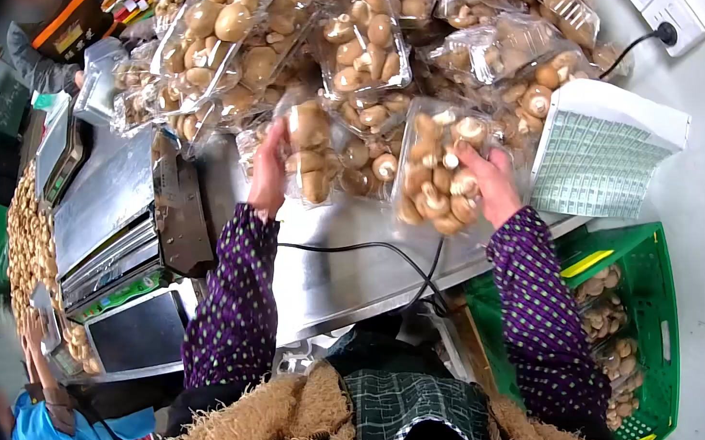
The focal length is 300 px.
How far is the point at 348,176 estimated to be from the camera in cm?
49.5

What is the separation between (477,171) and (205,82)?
0.378 metres

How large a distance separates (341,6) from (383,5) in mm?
71

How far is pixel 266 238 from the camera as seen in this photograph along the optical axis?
0.384 metres

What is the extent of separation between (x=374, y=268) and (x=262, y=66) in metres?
0.391

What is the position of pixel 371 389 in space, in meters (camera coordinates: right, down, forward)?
(0.014, 0.177, 0.273)

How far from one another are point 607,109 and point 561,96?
0.079 metres

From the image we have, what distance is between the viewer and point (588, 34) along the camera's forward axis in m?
0.251

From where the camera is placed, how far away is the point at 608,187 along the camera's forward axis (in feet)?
1.305

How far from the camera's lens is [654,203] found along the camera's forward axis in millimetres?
353

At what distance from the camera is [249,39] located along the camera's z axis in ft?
1.280

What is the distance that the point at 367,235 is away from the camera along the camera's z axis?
20.13 inches

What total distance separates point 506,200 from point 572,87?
195mm

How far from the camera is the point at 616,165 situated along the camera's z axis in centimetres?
36.3

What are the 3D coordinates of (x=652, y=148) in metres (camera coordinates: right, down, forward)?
(0.495, -0.127, 0.291)

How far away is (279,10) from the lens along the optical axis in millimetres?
351

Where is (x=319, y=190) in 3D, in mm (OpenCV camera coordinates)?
(-46, -41, 412)
